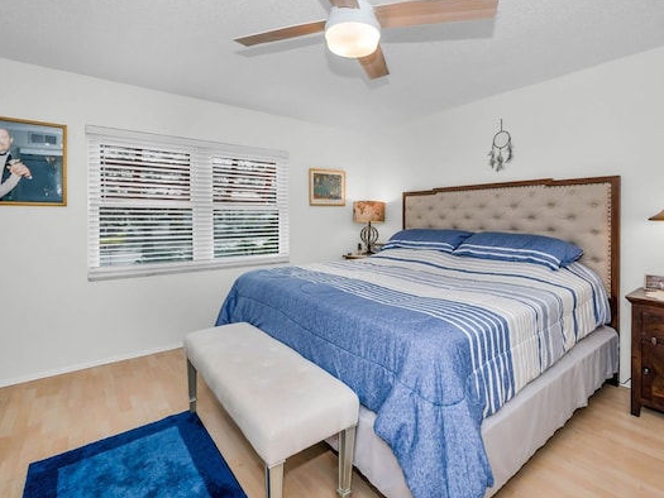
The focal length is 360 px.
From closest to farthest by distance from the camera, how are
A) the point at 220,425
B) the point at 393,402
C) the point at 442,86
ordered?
the point at 393,402, the point at 220,425, the point at 442,86

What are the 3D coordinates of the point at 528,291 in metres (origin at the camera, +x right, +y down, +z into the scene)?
(1.07, 0.23, 1.92)

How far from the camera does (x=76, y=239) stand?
2.82 m

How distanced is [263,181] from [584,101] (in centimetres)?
287

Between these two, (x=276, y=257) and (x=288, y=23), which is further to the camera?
(x=276, y=257)

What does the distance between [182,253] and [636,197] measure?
3618mm

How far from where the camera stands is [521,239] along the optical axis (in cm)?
258

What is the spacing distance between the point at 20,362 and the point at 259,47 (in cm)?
282

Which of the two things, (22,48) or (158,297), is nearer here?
(22,48)

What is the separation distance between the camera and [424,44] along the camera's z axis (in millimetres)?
2295

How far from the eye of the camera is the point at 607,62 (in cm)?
248

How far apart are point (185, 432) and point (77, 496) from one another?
1.70ft

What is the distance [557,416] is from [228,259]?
2932 mm

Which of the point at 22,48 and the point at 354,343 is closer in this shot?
the point at 354,343

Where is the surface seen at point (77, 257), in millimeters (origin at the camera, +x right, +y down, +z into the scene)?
(-1985, 67, 2833)

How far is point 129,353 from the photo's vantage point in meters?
3.07

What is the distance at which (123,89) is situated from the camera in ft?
9.71

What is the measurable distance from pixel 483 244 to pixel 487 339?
1495mm

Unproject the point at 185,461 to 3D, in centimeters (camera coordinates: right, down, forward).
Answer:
(-71, 104, 175)

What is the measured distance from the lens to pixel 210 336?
202cm

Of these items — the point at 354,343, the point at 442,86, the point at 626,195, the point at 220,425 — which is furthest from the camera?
the point at 442,86

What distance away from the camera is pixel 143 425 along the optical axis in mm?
2068

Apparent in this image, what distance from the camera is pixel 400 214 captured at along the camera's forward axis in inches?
163
